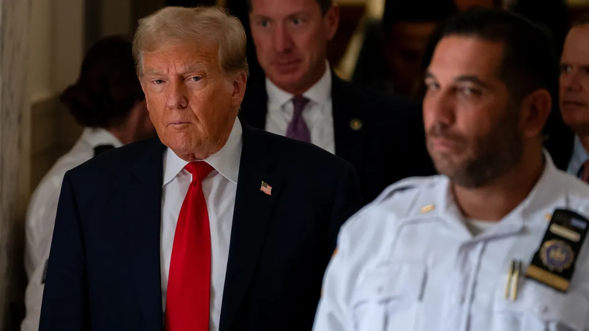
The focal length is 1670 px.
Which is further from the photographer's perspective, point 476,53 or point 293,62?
point 293,62

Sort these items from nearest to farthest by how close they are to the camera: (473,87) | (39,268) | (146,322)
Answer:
(473,87), (146,322), (39,268)

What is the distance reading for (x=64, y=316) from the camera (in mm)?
4902

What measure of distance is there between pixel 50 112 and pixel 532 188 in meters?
4.90

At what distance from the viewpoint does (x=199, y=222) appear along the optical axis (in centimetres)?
482

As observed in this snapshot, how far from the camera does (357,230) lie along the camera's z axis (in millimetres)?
4027

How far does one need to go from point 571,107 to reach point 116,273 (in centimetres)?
198

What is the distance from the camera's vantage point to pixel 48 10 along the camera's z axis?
8.36 metres

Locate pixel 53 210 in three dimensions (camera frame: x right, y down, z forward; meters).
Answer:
(-0.91, 0.17, 6.27)

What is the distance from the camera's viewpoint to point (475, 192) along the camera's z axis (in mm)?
3844

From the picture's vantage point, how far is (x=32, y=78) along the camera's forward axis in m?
7.94

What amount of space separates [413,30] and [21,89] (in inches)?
116

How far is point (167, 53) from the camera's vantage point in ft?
15.3

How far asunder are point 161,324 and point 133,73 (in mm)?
2246

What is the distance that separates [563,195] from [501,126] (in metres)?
0.21

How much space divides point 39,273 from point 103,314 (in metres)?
1.22

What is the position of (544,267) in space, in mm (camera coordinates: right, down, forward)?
(536, 220, 3566)

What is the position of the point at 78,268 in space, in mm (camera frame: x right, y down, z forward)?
(-636, 305, 4902)

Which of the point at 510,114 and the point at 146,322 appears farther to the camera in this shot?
the point at 146,322

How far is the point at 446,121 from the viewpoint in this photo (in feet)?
12.0

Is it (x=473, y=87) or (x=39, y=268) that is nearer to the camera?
(x=473, y=87)

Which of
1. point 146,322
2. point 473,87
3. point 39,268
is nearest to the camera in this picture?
point 473,87

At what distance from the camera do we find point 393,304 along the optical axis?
12.7 feet
